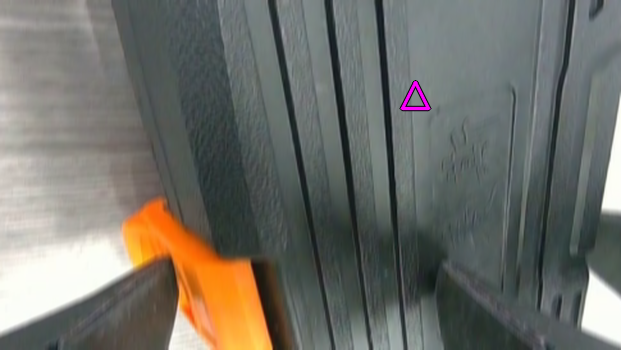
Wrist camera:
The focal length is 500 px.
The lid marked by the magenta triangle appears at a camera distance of 11.5 centimeters.
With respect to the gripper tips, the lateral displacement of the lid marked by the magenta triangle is 2.6 centimeters right.
